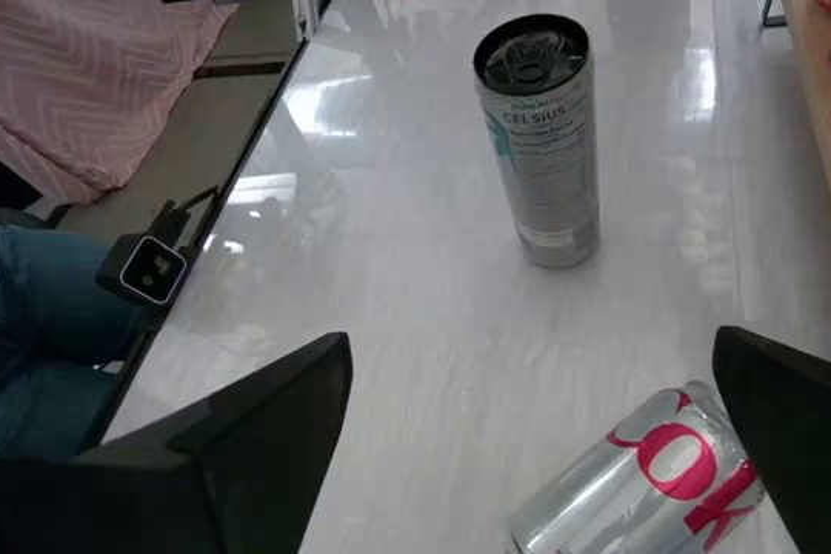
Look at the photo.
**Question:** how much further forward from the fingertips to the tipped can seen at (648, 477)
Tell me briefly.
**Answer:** Still 73 millimeters.

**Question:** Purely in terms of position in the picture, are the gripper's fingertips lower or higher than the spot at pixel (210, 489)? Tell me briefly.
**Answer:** In the picture, the gripper's fingertips appear higher than the spot at pixel (210, 489).

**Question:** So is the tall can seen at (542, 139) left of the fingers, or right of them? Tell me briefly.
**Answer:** Confirmed: right.

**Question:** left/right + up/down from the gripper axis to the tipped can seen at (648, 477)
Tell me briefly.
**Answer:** Move 59 millimeters to the right and 99 millimeters down.

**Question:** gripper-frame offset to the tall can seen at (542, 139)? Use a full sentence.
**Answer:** You'd move 17 millimeters to the right, 33 millimeters up and 154 millimeters forward.

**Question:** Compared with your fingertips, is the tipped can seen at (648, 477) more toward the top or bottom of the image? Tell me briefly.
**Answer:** The tipped can seen at (648, 477) is closer to the bottom edge than the fingertips.

